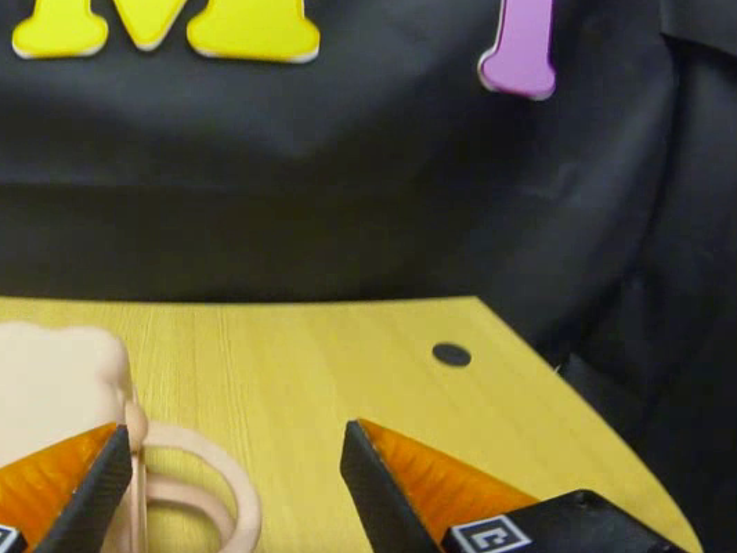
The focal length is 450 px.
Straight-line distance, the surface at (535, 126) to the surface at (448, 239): 21.8 centimeters.
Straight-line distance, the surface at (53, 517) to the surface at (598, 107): 74.7 centimeters.
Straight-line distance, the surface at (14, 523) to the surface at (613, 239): 87.9 centimeters.
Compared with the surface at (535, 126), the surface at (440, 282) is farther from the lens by 9.2 centimeters.
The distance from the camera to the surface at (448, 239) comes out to 59.4 centimeters.
